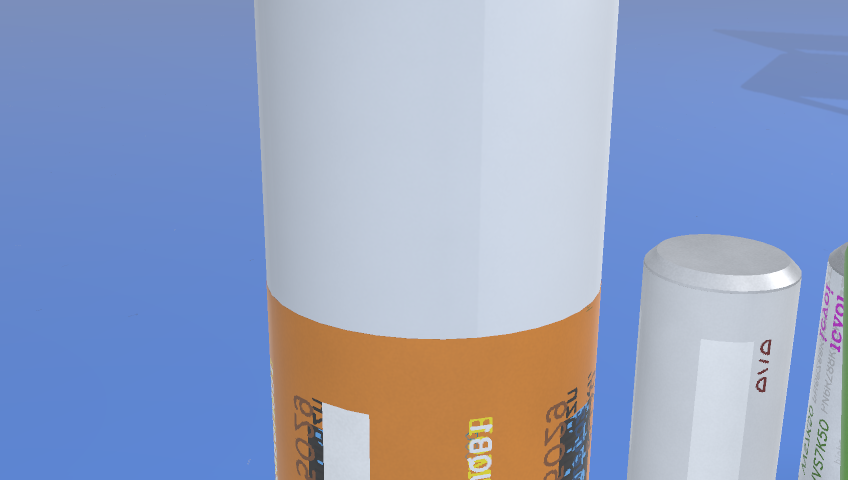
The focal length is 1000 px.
depth check: the spot at (746, 431) vs the spot at (354, 434), which is farther
=> It's the spot at (746, 431).
For this image, determine the depth of the spot at (269, 4). [inches]
=> Estimated at 8.7 inches.
What's the distance from my viewpoint to the spot at (473, 343) in inches?
=> 8.8 inches from the camera.
Taking depth into account, what's the distance between the spot at (473, 343) and the spot at (140, 75) in inches?
=> Close to 58.7 inches.
how much further is the spot at (140, 75) than the spot at (502, 391) from the cam
[inches]
=> It's 54.3 inches deeper.
From this vantage point, how far off is the spot at (338, 397) in inches?
=> Approximately 9.2 inches.
What's the 3D distance the spot at (338, 397) to the spot at (746, 431) in inches?
=> That's roughly 6.7 inches.
